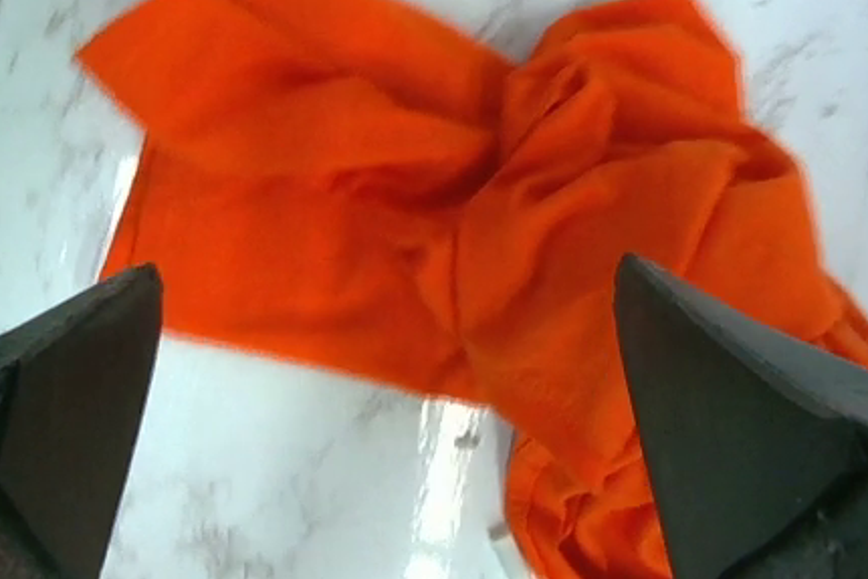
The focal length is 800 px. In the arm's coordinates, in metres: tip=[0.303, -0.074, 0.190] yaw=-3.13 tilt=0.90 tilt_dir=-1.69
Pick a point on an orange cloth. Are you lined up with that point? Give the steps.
Orange cloth: at (374, 200)
Where the gripper would land if it went straight down: (320, 232)
Offset right in the picture ≈ 0.019 m
Offset up in the picture ≈ 0.013 m
Picture right, in the arm's axes = (cos(yaw), sin(yaw)) = (cos(-3.13), sin(-3.13)) = (-1.000, -0.012)
Picture up, in the arm's axes = (-sin(yaw), cos(yaw)) = (0.012, -1.000)
Move = offset right × picture right + offset up × picture up = 0.019 × (-1.000, -0.012) + 0.013 × (0.012, -1.000) = (-0.019, -0.013) m
New position = tip + move = (0.303, -0.074) + (-0.019, -0.013) = (0.284, -0.087) m
Distance to move = √((-0.019)² + (-0.013)²) = 0.023 m
Lined up (within 0.02 m)? 0.023 ≥ 0.02, so no
